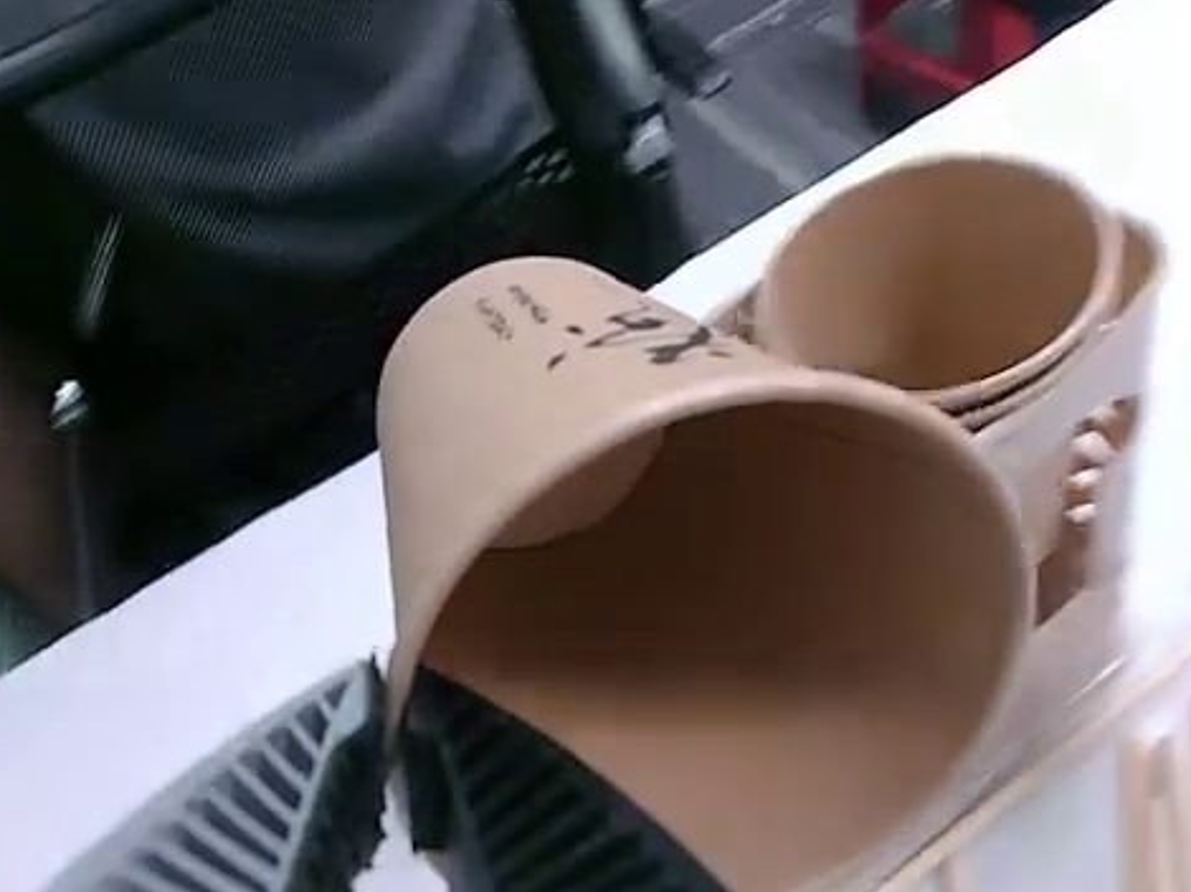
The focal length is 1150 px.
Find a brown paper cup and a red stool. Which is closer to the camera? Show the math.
Brown paper cup: at (946, 277), depth ~ 29.5 cm
Red stool: at (997, 31), depth ~ 126.8 cm
Depths: 29.5 < 126.8
Closer to the camera: brown paper cup
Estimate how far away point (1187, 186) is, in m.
0.43
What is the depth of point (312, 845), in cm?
9.8
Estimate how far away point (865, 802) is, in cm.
14.4
